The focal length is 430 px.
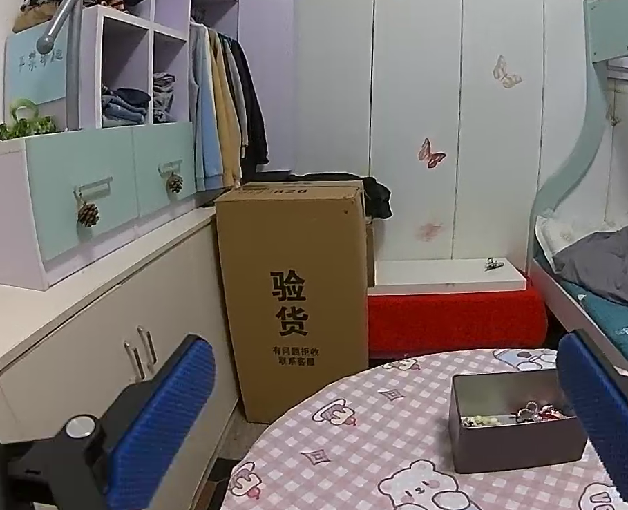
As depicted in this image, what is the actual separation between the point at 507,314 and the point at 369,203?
0.722 metres

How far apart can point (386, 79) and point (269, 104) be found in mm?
520

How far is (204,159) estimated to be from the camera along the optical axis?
1351 mm

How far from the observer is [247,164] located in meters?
1.664

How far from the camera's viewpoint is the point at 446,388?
0.521 m

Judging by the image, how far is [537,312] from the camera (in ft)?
5.189

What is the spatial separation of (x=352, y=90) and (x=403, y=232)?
2.246ft

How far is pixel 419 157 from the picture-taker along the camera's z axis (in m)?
1.812

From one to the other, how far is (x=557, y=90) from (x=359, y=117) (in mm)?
931

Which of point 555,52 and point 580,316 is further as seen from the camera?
point 555,52

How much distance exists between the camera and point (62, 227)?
768 mm

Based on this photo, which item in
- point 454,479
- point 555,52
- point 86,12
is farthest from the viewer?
point 555,52

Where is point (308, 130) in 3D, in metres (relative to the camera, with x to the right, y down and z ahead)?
(-0.033, -0.550, 1.844)

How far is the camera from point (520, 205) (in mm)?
1802

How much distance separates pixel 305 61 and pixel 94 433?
1.896 meters

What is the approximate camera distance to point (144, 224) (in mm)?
1089

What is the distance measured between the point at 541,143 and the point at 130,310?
176.4cm

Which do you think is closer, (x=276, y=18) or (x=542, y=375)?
(x=542, y=375)

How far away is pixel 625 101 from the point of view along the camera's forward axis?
5.063 ft

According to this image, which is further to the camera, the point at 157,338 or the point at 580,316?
the point at 580,316

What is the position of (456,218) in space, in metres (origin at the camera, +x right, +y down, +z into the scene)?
(0.647, -0.166, 1.870)

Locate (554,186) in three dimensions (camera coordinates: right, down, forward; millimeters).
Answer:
(1101, -304, 1729)

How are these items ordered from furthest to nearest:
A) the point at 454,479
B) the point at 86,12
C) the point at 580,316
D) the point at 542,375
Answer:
the point at 580,316 > the point at 86,12 > the point at 542,375 > the point at 454,479
